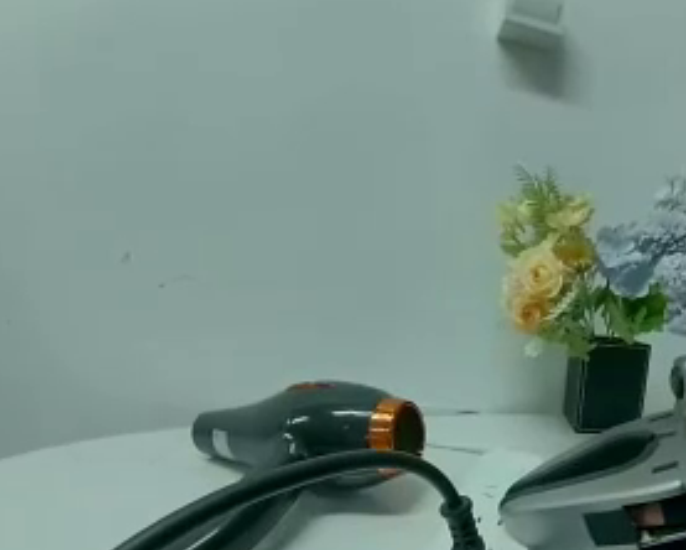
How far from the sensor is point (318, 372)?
1.693 feet

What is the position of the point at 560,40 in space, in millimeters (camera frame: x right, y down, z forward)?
(289, -389, 505)

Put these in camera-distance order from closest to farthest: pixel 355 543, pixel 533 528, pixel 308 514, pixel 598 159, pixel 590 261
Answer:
1. pixel 533 528
2. pixel 355 543
3. pixel 308 514
4. pixel 590 261
5. pixel 598 159

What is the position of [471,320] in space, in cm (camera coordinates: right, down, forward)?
(17.0, 5.8, 49.1)

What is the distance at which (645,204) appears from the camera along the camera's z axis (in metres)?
0.47

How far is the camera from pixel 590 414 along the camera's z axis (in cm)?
35.6

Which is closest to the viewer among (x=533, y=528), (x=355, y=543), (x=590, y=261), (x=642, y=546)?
(x=642, y=546)

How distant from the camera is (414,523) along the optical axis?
0.23 m

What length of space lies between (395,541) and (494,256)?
389 millimetres

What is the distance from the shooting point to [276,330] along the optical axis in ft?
1.73

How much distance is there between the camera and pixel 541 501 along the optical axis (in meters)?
0.14

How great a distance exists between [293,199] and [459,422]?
36.5 cm

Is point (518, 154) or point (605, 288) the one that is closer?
point (605, 288)

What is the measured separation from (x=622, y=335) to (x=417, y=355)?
270mm

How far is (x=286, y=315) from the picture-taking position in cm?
52.6

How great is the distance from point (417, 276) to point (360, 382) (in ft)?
0.53

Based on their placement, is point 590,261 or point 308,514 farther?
point 590,261

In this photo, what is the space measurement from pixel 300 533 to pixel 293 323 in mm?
306

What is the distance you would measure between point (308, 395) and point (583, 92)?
56.8cm

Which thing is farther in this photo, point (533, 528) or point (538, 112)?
point (538, 112)

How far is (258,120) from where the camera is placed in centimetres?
55.0

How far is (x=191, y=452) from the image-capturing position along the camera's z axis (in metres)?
0.42

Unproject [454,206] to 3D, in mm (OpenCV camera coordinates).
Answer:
(142, -96, 506)
